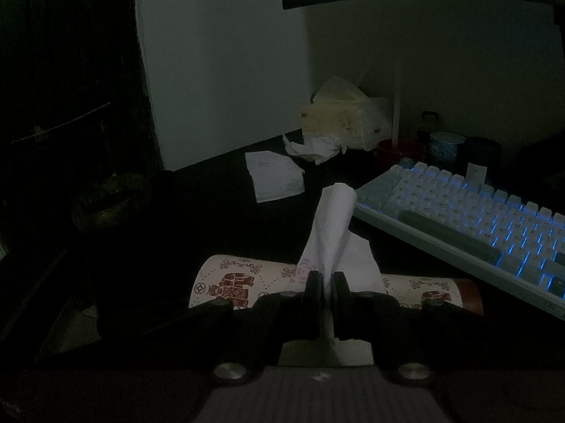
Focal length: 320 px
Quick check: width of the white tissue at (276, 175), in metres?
0.071 metres
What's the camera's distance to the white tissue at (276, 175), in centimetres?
43.6 centimetres
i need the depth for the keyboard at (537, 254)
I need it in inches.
10.2 inches
